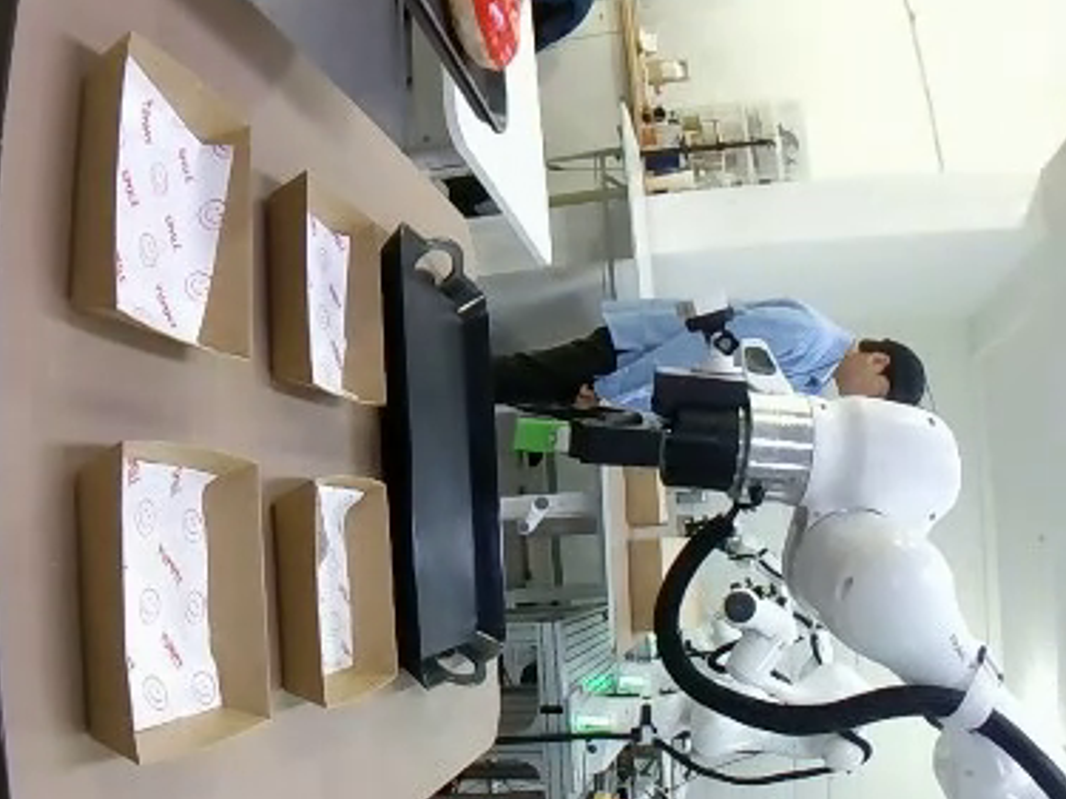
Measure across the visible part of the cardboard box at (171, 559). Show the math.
Actual size: about 15.9 cm
Opposite edges: (166, 446), (181, 755)
Size in pixels = sqrt((181 - 166)^2 + (755 - 446)^2) = 309 px
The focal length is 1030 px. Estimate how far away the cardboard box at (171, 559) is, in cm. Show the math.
Depth = focal length * actual size / size in pixels = 1030 * 15.9 / 309 = 53.0 cm
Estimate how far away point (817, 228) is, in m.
4.244
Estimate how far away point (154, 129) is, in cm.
50.0
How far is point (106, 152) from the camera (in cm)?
45.3
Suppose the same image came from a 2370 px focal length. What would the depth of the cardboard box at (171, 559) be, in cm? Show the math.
Depth = focal length * actual size / size in pixels = 2370 * 15.9 / 309 = 122.0 cm
